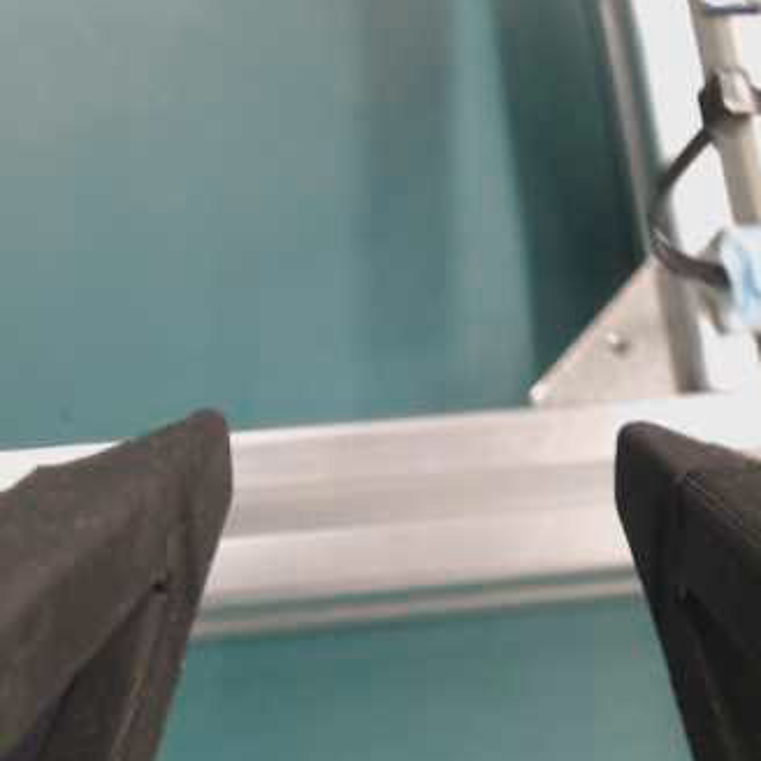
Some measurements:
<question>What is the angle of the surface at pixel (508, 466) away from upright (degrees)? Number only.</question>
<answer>75</answer>
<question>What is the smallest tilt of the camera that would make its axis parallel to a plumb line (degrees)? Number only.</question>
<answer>22</answer>
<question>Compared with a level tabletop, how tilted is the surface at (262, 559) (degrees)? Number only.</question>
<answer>6</answer>
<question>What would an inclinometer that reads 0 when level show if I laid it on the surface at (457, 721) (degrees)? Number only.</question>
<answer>0</answer>
